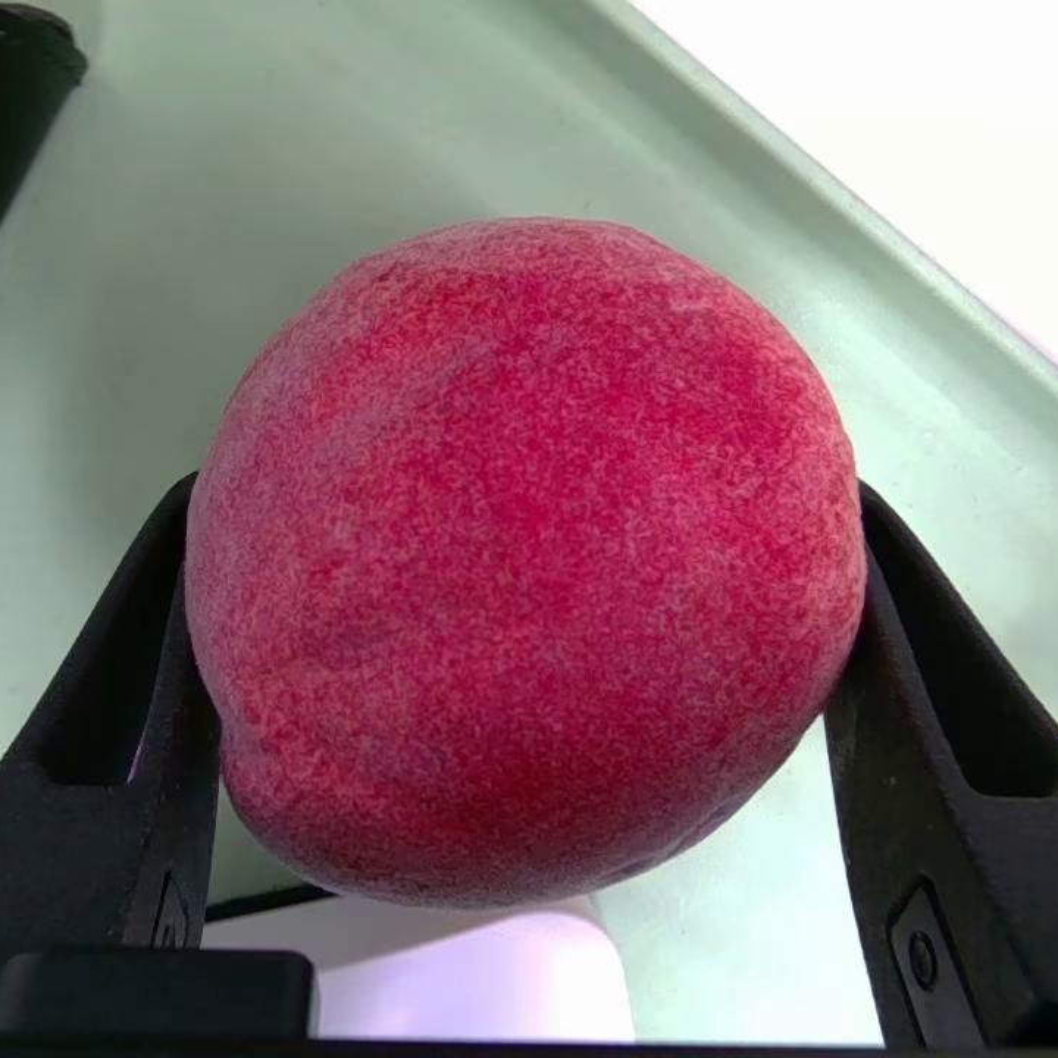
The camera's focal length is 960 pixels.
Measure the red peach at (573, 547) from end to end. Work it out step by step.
Actual span: about 6.4 cm
Endpoints: (192, 634), (856, 483)
Span in the image = sqrt((856 - 192)^2 + (634 - 483)^2) = 681 px
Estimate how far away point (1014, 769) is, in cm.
8.3
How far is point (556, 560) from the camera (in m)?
0.079
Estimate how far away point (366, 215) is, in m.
0.136
